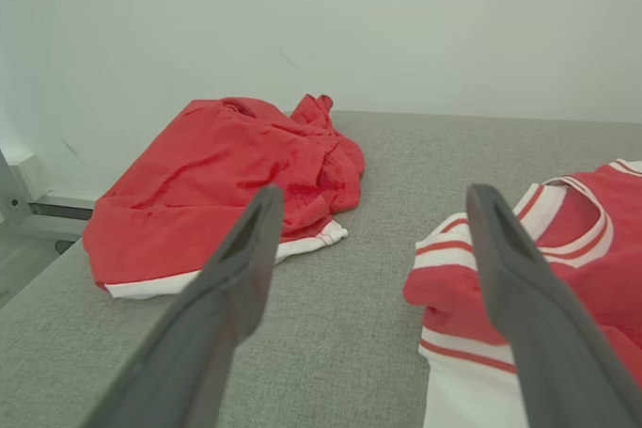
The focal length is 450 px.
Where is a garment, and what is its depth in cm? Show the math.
Position in the image: (229, 149)
Edge pixels: (85, 228), (355, 143)
Apparent size = √((355 − 85)² + (228 − 143)²) = 283 px
Actual size ≈ 21.4 cm
Distance from the camera = focal length × actual size ÷ apparent size = 450 × 21.4 ÷ 283 = 34.0 cm
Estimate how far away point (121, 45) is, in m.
0.734
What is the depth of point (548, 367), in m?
0.071
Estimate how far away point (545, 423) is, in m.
0.069
